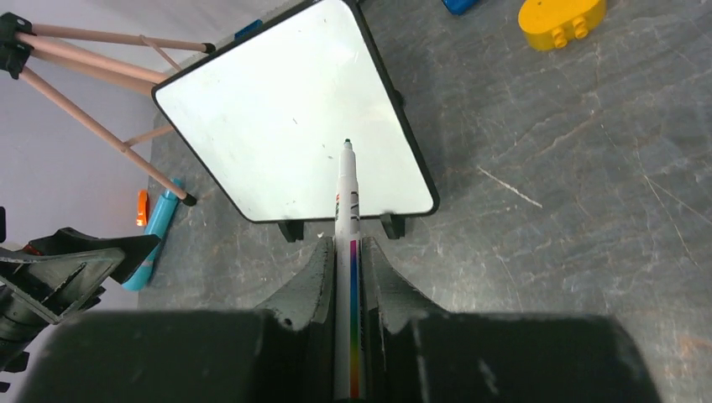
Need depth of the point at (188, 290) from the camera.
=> 24.7 in.
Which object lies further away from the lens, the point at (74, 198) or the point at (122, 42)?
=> The point at (74, 198).
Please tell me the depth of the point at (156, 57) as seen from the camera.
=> 29.2 in.
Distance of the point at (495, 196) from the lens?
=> 13.3 in.
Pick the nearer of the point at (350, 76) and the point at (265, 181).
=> The point at (350, 76).
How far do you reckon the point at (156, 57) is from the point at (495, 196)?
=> 29.0 in.
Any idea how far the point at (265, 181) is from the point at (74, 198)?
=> 21.2 in.
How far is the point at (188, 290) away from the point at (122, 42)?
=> 15.6 in.
